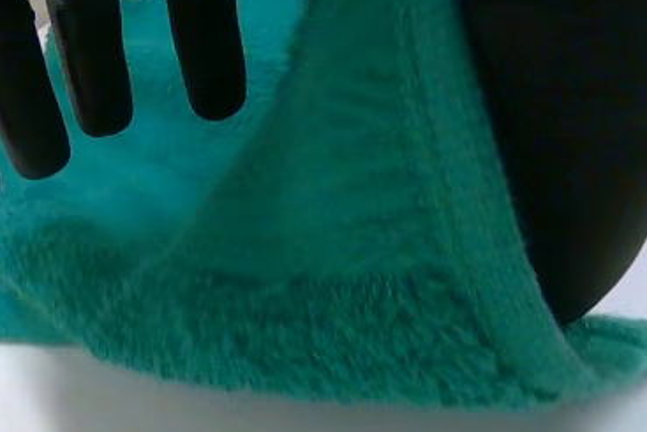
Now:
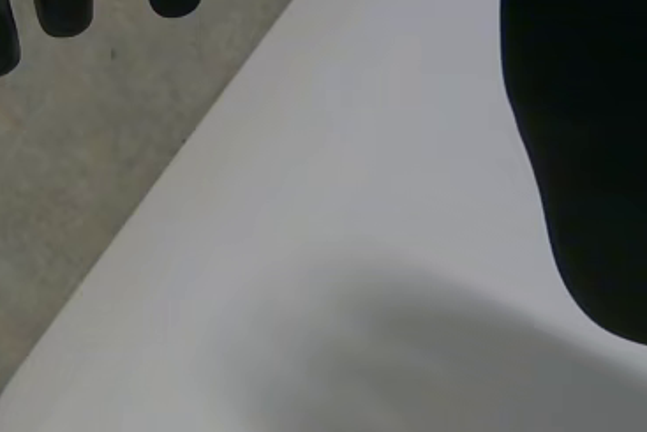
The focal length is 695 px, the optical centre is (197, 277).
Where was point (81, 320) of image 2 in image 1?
out of view
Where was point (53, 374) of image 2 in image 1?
out of view
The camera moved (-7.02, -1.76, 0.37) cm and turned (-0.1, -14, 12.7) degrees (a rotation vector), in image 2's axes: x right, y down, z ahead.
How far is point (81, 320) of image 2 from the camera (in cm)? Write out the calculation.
Same point in image 1: out of view, so can't triangulate
Depth by eye ≈ 58.5 cm
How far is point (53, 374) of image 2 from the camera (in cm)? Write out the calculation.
Same point in image 1: out of view, so can't triangulate
Depth by eye ≈ 56.2 cm
